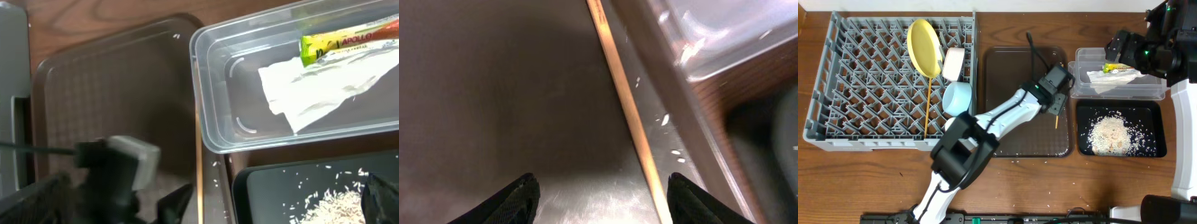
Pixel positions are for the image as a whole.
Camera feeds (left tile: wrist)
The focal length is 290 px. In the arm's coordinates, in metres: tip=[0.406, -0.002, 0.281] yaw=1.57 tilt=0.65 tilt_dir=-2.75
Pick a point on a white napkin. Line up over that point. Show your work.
White napkin: pixel (335, 87)
Going straight down, the gripper lands at: (279, 154)
Offset right in the picture ≈ 0.068 m
Offset up in the picture ≈ 0.078 m
Picture right, in the arm's axes = (cos(yaw), sin(yaw)) = (cos(1.57), sin(1.57)) = (0.001, 1.000)
Picture up, in the arm's axes = (-sin(yaw), cos(yaw)) = (-1.000, 0.001)
Move = offset right × picture right + offset up × picture up = 0.068 × (0.001, 1.000) + 0.078 × (-1.000, 0.001) = (-0.078, 0.068) m
Target = tip + move = (0.406, -0.002) + (-0.078, 0.068) = (0.328, 0.066) m
Distance to move = √((-0.078)² + 0.068²) = 0.103 m
Lined up to begin with (within 0.02 m)? 0.103 ≥ 0.02, so no
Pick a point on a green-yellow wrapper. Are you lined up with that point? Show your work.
Green-yellow wrapper: pixel (365, 31)
Going straight down, the gripper lands at: (279, 154)
Offset right in the picture ≈ 0.101 m
Offset up in the picture ≈ 0.137 m
Picture right, in the arm's axes = (cos(yaw), sin(yaw)) = (cos(1.57), sin(1.57)) = (0.001, 1.000)
Picture up, in the arm's axes = (-sin(yaw), cos(yaw)) = (-1.000, 0.001)
Move = offset right × picture right + offset up × picture up = 0.101 × (0.001, 1.000) + 0.137 × (-1.000, 0.001) = (-0.137, 0.101) m
Target = tip + move = (0.406, -0.002) + (-0.137, 0.101) = (0.269, 0.099) m
Distance to move = √((-0.137)² + 0.101²) = 0.170 m
Lined up (within 0.02 m)? 0.170 ≥ 0.02, so no
